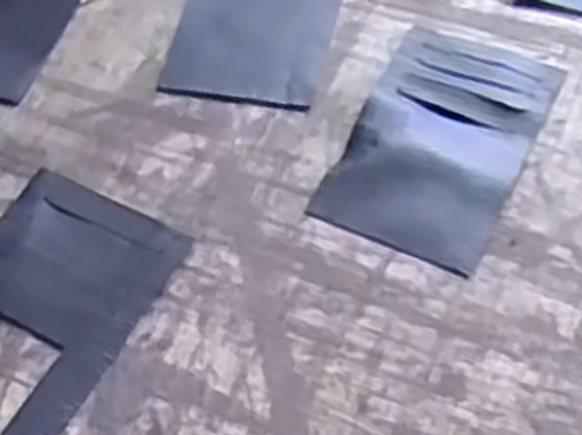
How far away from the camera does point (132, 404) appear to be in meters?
0.410

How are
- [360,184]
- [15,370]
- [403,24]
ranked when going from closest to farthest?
[15,370] → [360,184] → [403,24]

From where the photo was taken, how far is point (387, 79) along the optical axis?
0.497 m

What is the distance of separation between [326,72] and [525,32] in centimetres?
10.4

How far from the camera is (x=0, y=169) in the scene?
48.6 cm

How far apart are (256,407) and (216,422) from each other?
1.7 cm

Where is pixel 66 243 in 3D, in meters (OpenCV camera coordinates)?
(-0.102, 0.012, 0.455)

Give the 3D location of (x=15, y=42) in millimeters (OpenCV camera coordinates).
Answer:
(-144, -91, 530)

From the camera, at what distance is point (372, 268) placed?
0.441 meters

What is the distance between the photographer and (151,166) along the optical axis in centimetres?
48.1

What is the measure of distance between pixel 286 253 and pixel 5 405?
136 mm

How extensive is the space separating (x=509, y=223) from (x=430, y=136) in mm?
58

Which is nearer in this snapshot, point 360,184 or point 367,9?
point 360,184

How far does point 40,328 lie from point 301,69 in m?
0.182

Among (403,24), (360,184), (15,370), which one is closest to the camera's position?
(15,370)

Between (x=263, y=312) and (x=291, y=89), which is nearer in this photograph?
(x=263, y=312)

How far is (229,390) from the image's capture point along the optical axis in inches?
16.17

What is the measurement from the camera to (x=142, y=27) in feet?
1.751

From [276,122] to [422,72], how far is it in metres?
0.077

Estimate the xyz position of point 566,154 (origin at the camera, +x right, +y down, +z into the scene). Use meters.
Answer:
(0.127, -0.029, 0.470)

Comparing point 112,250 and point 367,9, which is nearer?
point 112,250

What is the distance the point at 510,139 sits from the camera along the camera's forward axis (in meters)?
0.476

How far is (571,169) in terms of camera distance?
465mm
